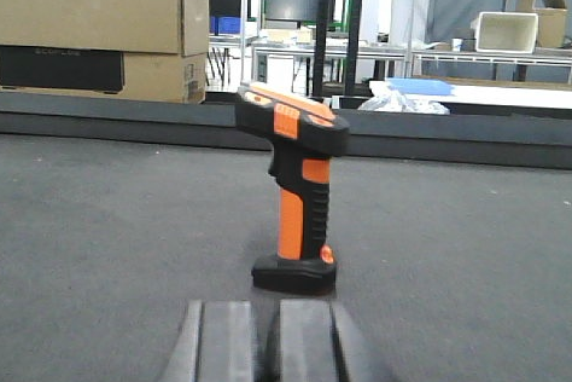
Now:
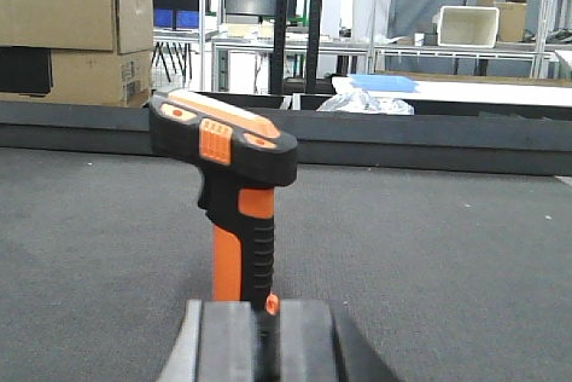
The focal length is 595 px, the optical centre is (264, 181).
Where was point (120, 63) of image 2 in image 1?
[182, 64]
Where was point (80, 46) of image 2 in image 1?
[143, 48]
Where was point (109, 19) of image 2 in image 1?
[171, 24]
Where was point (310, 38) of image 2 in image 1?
[350, 43]
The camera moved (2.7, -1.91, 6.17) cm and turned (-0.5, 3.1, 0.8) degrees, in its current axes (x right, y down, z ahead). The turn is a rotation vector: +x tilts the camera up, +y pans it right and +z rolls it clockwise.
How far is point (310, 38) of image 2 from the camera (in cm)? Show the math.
Match in image 1: (350, 43)
Lens distortion: small
Corrected for the turn = (350, 43) rotated by (0.5, -3.1, -0.8) degrees = (316, 37)
Parallax in x = 316 - 310 = 6 px, too small to triangulate
Depth by eye ≈ 200.7 cm
